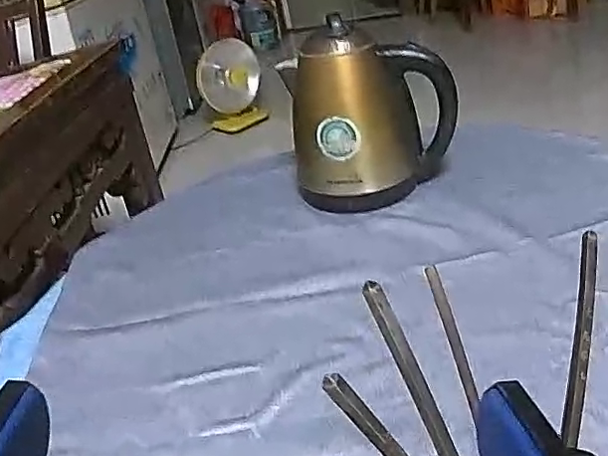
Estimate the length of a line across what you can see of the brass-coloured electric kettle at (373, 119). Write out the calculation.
Actual span ≈ 20.5 cm
Edge pixels: (358, 30), (389, 203)
Apparent span = sqrt((389 - 358)^2 + (203 - 30)^2) = 176 px
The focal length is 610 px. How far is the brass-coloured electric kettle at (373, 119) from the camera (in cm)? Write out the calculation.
Distance from the camera = focal length * actual span / apparent span = 610 * 20.5 / 176 = 71.1 cm
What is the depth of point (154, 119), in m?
2.606
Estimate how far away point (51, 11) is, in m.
1.680
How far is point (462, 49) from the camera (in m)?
3.318
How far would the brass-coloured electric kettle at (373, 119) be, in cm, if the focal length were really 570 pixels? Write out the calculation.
Distance from the camera = focal length * actual span / apparent span = 570 * 20.5 / 176 = 66.4 cm
